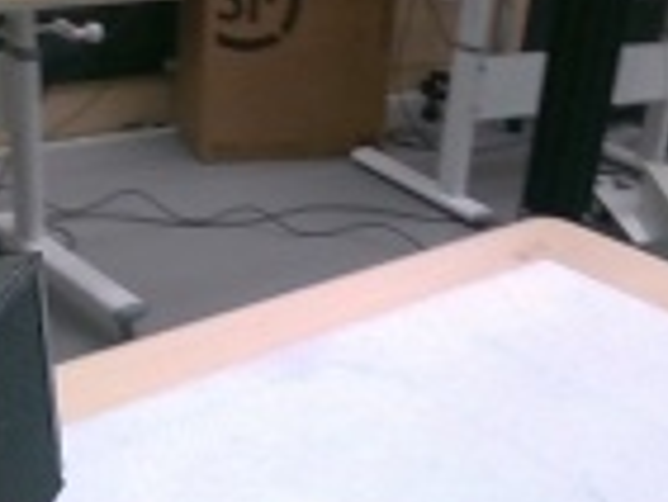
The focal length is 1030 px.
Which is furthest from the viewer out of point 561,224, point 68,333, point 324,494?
point 68,333

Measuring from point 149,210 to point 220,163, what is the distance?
1.248 ft

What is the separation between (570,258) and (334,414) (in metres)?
0.312

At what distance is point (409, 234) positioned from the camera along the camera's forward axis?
2.400 meters

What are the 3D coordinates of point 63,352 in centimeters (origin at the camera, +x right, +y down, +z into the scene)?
(-46.8, 17.8, 177.0)

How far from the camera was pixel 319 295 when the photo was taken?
63.4 centimetres

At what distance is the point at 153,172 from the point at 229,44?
0.377 meters

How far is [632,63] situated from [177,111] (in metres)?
1.211

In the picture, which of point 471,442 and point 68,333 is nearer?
point 471,442

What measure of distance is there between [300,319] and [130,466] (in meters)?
0.175

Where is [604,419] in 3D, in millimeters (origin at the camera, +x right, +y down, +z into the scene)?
(134, 84, 509)

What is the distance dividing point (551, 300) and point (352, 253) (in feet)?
5.372

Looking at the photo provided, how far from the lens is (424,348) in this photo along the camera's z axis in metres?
0.564

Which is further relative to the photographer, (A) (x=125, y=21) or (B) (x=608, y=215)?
(A) (x=125, y=21)

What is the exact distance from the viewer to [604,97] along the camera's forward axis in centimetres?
152.9

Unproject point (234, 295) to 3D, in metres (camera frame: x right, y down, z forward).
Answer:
(-0.199, 0.092, 2.049)

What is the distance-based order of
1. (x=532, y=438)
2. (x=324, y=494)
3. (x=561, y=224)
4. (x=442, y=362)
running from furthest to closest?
(x=561, y=224) > (x=442, y=362) > (x=532, y=438) > (x=324, y=494)

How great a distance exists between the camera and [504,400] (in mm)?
521

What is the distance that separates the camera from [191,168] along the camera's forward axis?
8.792ft

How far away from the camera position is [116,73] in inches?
110.40

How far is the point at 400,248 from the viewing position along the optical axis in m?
2.318

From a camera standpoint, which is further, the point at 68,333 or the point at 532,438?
the point at 68,333

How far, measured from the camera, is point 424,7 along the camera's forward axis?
3.035 m
